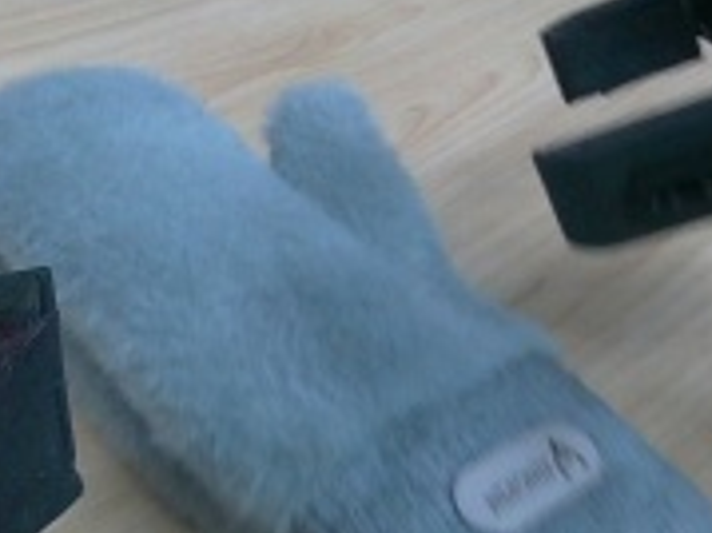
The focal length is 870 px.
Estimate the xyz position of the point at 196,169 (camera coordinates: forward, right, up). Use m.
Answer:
(0.221, -0.040, 0.025)

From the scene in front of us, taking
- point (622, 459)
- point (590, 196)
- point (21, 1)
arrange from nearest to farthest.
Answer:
point (590, 196), point (622, 459), point (21, 1)

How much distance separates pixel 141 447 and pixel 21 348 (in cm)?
14.6

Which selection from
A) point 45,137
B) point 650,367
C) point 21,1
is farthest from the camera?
point 21,1

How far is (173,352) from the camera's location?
0.191 meters

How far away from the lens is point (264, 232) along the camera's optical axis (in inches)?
8.18

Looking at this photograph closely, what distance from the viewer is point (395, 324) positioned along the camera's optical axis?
0.196 metres

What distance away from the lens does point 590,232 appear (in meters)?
0.169

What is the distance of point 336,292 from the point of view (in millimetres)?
199

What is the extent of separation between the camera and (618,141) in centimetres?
15.9

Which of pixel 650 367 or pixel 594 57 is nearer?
pixel 594 57

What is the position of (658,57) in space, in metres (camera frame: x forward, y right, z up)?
(0.234, 0.084, 0.058)

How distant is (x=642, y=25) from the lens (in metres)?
0.231

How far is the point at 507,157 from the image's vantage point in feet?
1.170

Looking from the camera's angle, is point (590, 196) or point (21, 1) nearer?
point (590, 196)

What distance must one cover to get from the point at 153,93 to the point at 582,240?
0.446 feet

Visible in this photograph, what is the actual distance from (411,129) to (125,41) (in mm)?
124

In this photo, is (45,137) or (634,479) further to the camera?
(45,137)

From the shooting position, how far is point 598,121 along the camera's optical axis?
38.6 cm

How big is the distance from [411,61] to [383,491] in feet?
0.857

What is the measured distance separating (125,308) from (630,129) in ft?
0.373

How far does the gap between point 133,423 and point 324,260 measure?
0.063 metres

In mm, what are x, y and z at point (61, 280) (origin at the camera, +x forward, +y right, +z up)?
(200, -66, -3)
